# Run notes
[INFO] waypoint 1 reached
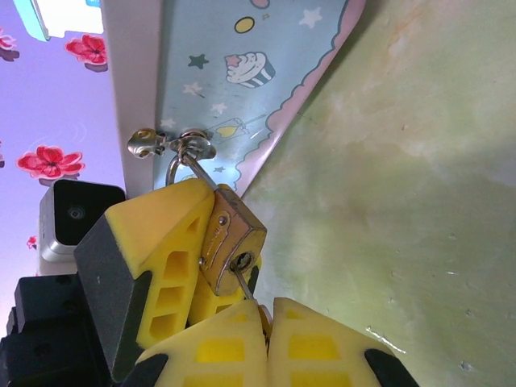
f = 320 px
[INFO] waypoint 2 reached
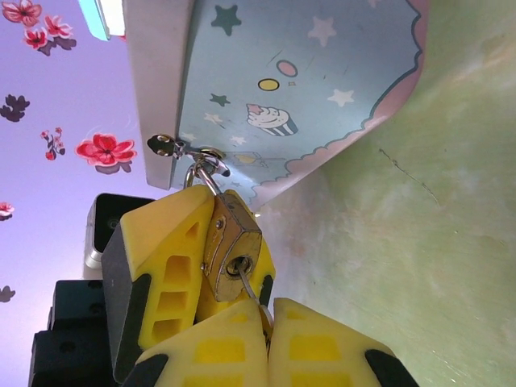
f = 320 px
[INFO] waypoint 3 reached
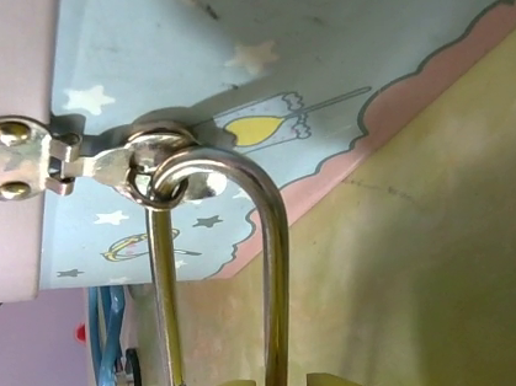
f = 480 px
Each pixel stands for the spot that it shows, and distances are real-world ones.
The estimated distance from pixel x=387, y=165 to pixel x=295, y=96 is 2.5 cm.
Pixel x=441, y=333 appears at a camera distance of 8.0 cm.
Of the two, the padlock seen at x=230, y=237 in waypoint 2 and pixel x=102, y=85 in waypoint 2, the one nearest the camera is the padlock seen at x=230, y=237 in waypoint 2.
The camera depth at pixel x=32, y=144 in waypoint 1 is 64.6 cm.
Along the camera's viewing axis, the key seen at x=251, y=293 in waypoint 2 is 9.9 cm out.
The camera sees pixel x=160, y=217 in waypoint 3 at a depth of 9.3 cm.
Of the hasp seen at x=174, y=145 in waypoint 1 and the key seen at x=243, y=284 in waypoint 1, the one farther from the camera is the hasp.
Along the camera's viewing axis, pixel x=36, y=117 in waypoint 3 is 7.6 cm out.
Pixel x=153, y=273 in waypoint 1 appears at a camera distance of 10.2 cm.
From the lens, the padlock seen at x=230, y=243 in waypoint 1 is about 10.5 cm away.
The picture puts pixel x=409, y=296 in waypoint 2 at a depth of 13.2 cm.
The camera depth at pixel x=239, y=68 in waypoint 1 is 10.8 cm.
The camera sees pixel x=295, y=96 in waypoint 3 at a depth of 8.1 cm.
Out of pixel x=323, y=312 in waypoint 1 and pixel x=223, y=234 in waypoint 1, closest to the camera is pixel x=223, y=234 in waypoint 1.
